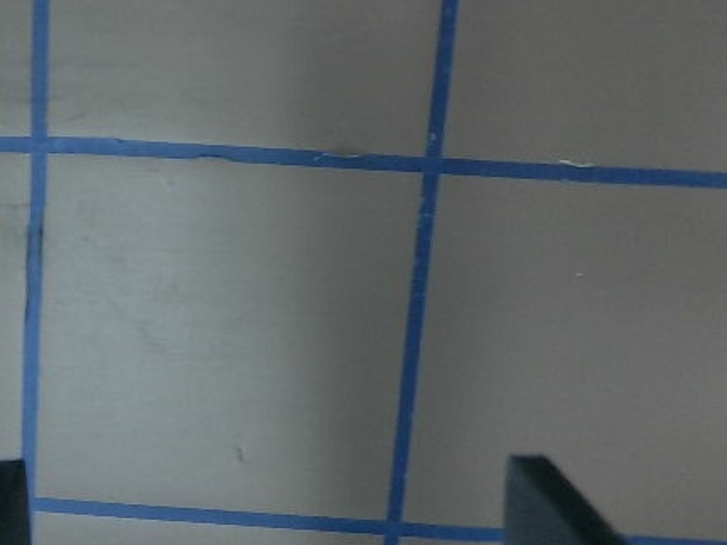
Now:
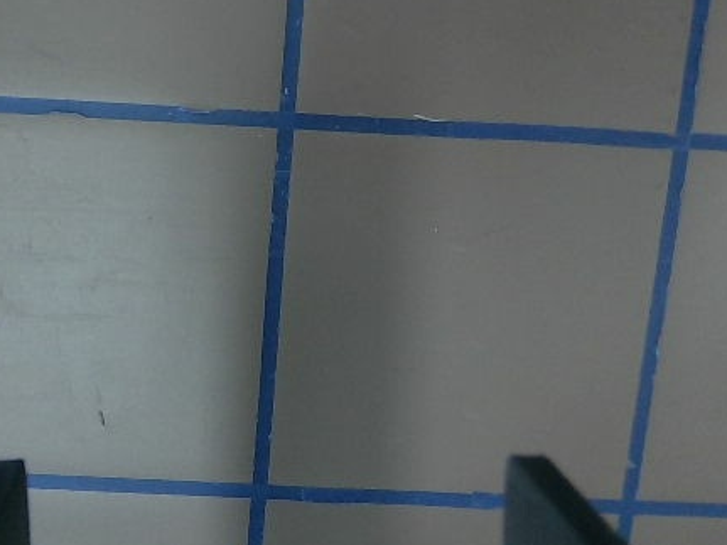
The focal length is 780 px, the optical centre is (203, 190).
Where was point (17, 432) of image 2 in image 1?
[158, 467]
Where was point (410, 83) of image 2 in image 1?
[557, 130]
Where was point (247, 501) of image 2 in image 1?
[380, 538]
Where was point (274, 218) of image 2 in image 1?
[416, 262]
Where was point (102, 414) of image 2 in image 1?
[241, 450]
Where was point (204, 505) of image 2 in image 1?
[338, 540]
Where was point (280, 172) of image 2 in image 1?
[424, 217]
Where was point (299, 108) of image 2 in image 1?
[445, 153]
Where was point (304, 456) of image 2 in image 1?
[440, 495]
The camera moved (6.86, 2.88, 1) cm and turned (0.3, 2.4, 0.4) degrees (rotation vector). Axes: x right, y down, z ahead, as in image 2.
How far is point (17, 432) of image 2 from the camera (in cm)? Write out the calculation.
Match in image 1: (158, 467)
Lens distortion: small
With the camera's turn undone = (158, 467) rotated by (-0.3, -2.4, -0.4) degrees = (127, 473)
Parallax in x = 127 - 17 = 110 px
Pixels from centre = 127 - 203 = -76 px
Depth = (focal length * move right - pixels from centre * move ahead) / parallax = (780 * 6.86 - (-76) * 1) / 110 = (5350.8 - (-76)) / 110 = 5426.8 / 110 = 49.3 cm
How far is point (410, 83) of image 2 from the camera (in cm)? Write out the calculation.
Match in image 1: (557, 130)
Lens distortion: small
With the camera's turn undone = (557, 130) rotated by (-0.3, -2.4, -0.4) degrees = (518, 133)
Parallax in x = 518 - 410 = 108 px
Pixels from centre = 518 - 203 = 315 px
Depth = (focal length * move right - pixels from centre * move ahead) / parallax = (780 * 6.86 - 315 * 1) / 108 = (5350.8 - 315) / 108 = 5035.8 / 108 = 46.6 cm
